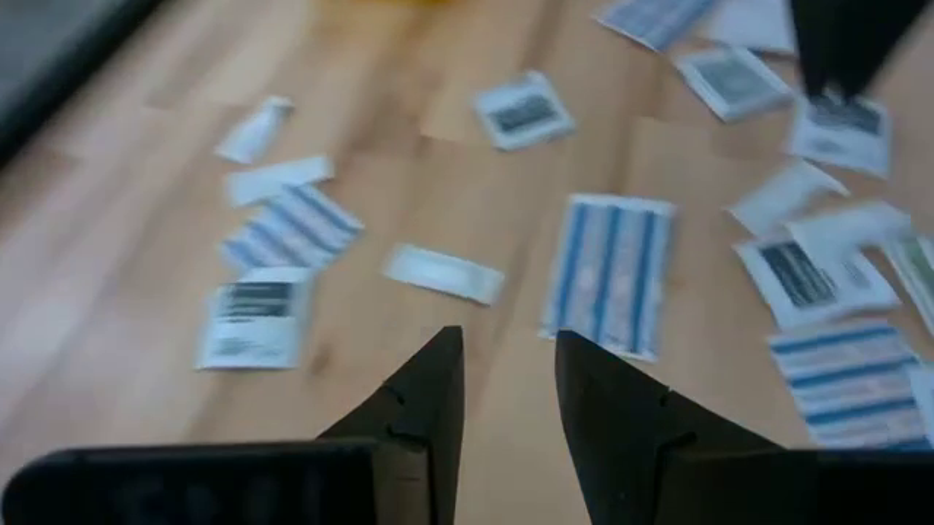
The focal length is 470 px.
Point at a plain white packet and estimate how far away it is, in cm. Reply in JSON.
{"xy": [799, 183], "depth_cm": 25.8}
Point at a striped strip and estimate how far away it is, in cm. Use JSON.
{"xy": [864, 334], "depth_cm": 21.5}
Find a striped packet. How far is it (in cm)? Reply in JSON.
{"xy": [302, 231], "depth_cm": 27.4}
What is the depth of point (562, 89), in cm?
31.0
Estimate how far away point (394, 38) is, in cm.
35.2
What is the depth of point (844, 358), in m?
0.211
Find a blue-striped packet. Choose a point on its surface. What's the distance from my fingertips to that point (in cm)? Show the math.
Where the fingertips would meet: pixel (515, 349), depth ≈ 11.0 cm
Blue-striped packet: pixel (607, 269), depth ≈ 24.5 cm
Forward = object depth − fingertip depth = 24.5 − 11.0 = 13.5 cm
Right of the fingertips ≈ 6.1 cm
Down from the fingertips ≈ -1.8 cm
Straight-line distance = √(forward² + right² + down²) = √(13.5² + 6.1² + (-1.8)²) = 14.9 cm
